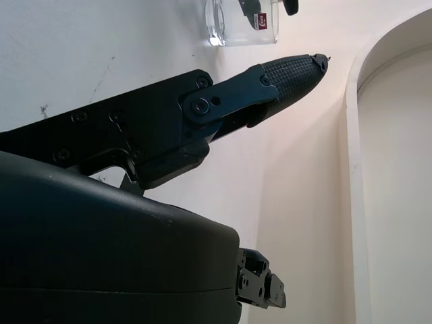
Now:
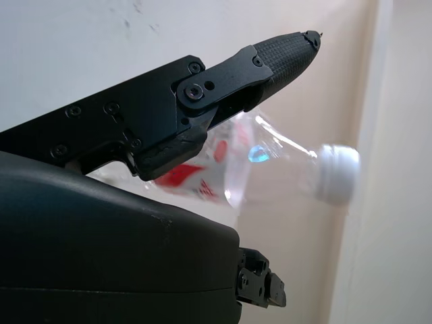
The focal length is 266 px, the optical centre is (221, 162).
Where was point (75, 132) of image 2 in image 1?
on the gripper
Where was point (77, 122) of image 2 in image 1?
on the gripper
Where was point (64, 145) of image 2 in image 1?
on the gripper
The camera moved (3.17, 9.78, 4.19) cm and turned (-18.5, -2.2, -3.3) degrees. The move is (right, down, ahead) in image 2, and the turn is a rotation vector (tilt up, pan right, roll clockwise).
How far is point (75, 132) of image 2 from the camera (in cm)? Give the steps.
In image 1: it moves with the camera, so can't triangulate
Depth ~ 6.8 cm
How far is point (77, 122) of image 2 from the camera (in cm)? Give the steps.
In image 1: it moves with the camera, so can't triangulate
Depth ~ 6.9 cm
